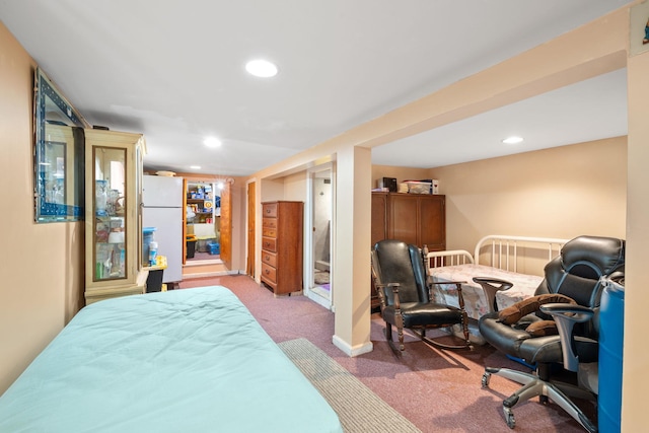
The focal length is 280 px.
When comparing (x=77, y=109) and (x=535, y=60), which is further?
(x=77, y=109)

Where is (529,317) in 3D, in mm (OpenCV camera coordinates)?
(1800, 889, 2473)

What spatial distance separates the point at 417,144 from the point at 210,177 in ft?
15.1

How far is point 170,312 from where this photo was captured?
193cm

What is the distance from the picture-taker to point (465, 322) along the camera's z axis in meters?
2.89

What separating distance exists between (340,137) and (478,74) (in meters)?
1.52

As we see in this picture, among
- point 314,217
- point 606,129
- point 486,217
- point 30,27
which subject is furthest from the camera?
point 314,217

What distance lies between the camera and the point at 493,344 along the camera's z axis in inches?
86.8

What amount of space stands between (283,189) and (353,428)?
4.60 meters

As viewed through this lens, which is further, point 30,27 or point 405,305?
point 405,305

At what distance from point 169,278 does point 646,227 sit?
576cm

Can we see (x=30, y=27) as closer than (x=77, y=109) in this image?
Yes

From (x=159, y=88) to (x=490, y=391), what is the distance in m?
3.35

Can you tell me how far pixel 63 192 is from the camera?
6.53 ft

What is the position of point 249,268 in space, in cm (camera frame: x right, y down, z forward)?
(-165, 115, 626)

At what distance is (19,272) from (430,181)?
489 cm

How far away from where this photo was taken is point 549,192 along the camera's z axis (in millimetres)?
3576

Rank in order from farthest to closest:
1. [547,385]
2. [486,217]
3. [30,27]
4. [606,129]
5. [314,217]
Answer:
[314,217] → [486,217] → [606,129] → [547,385] → [30,27]

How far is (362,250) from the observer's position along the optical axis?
285 cm

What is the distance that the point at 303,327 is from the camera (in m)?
3.57

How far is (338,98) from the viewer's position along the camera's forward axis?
2.07 metres

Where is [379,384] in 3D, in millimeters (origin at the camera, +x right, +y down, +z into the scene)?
(462, 1407, 2357)

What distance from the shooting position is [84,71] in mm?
1688
